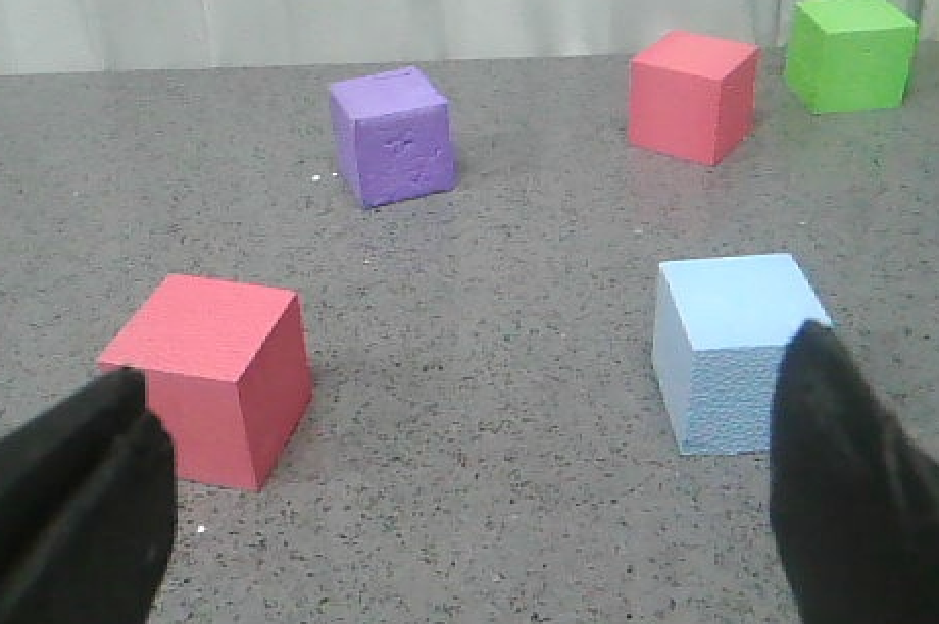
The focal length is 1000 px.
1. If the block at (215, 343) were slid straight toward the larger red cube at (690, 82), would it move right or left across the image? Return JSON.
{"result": "right"}
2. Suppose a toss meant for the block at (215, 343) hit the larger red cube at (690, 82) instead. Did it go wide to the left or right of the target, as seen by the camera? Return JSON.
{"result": "right"}
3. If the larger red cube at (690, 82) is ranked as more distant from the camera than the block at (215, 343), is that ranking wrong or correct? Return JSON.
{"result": "correct"}
